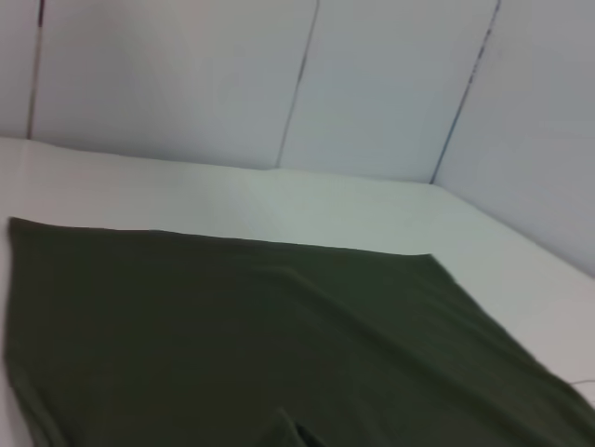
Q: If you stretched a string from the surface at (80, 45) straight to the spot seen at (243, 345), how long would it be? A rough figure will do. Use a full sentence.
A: The surface at (80, 45) and the spot seen at (243, 345) are 52 cm apart.
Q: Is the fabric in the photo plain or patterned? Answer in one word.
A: Plain
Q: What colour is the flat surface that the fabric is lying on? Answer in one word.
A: White
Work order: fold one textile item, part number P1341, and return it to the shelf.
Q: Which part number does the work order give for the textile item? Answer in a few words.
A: Part number P1341
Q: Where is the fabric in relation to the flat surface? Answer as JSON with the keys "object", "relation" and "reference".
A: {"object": "fabric", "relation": "on", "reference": "flat surface"}
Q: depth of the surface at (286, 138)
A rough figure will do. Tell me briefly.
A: The depth at the surface at (286, 138) is 98 cm.
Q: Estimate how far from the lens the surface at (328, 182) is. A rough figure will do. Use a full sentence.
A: Looking through the camera, the surface at (328, 182) is about 100 cm away.
